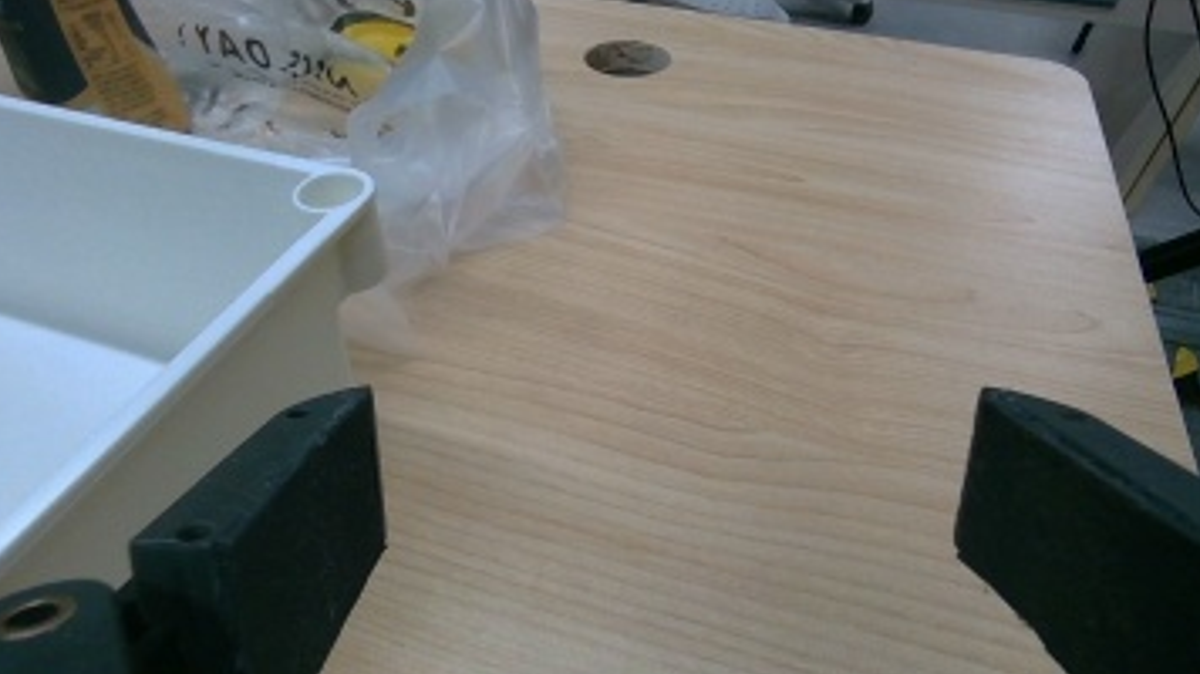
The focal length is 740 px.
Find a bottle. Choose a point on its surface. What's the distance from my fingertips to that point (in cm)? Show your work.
Where the fingertips would meet: at (663, 419), depth ≈ 11.2 cm
Bottle: at (89, 65), depth ≈ 30.5 cm
Ahead = object depth − fingertip depth = 30.5 − 11.2 = 19.3 cm
Right of the fingertips ≈ -22.6 cm
Down from the fingertips ≈ -13.7 cm
Total distance = √(ahead² + right² + down²) = √(19.3² + (-22.6)² + (-13.7)²) = 32.7 cm
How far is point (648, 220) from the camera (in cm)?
30.7
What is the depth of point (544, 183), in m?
0.300
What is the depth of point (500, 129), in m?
0.277
